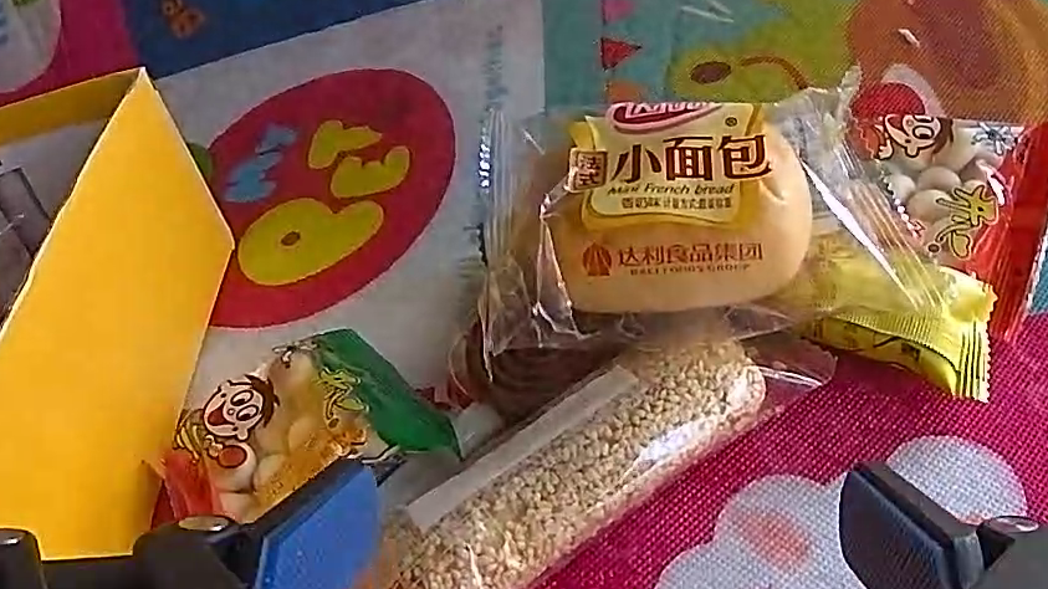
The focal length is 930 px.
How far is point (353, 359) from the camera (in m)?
0.24
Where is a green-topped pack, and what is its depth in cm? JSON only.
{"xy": [284, 413], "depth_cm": 22.8}
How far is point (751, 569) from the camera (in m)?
0.20
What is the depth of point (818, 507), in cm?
20.5
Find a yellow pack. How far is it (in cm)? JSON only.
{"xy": [893, 313], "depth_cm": 21.2}
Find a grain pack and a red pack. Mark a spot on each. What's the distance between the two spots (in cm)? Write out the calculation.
Grain pack: pixel (545, 487), depth ≈ 19.7 cm
Red pack: pixel (942, 177), depth ≈ 24.4 cm
Difference in the image plane ≈ 12.8 cm
Depth difference = 24.4 - 19.7 = 4.7 cm
Straight-line distance = √(difference in the image plane² + depth difference²) = √(12.8² + 4.7²) = 13.6 cm
